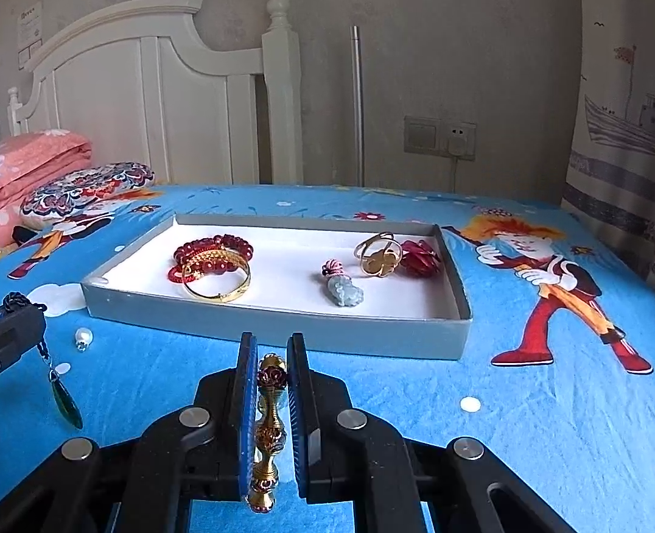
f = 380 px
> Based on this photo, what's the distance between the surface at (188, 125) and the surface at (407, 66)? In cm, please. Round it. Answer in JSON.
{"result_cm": 64}
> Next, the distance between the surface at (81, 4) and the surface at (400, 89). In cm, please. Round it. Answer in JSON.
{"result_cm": 129}
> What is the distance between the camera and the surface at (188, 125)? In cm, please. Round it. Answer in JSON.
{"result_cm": 99}
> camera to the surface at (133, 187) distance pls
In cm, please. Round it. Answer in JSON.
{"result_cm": 79}
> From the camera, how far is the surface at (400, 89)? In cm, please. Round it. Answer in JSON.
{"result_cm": 83}
